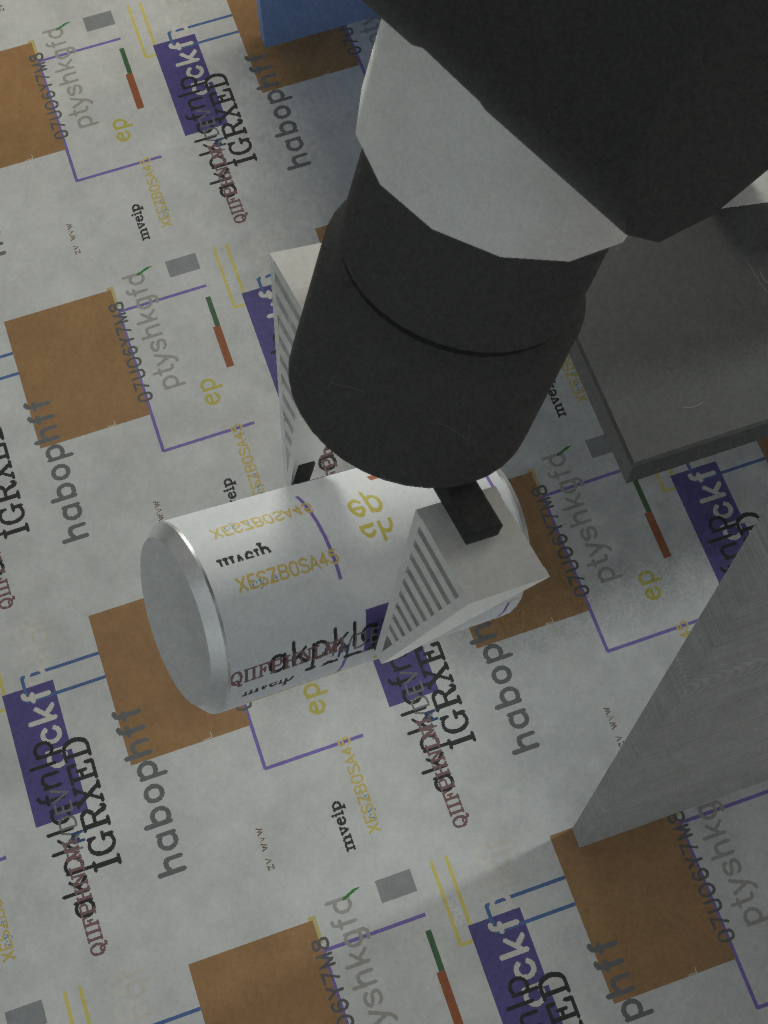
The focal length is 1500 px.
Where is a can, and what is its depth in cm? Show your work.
Location: (284, 584)
Opposite edges: (275, 490), (326, 675)
Span in the image = sqrt((326 - 275)^2 + (675 - 490)^2) = 192 px
Physical span ≈ 6.4 cm
Distance from the camera = focal length * physical span / span in the image = 1500 * 6.4 / 192 = 50.0 cm
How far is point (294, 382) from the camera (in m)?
0.422
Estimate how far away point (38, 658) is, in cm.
157.7
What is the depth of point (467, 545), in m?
0.422
